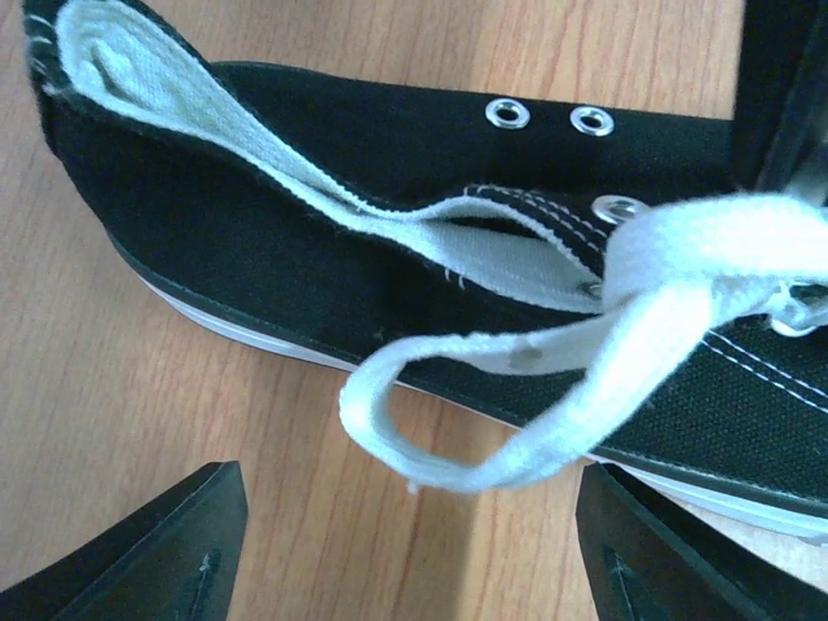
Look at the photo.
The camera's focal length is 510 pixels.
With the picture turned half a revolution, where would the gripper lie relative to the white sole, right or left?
right
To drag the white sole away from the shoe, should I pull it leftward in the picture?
no
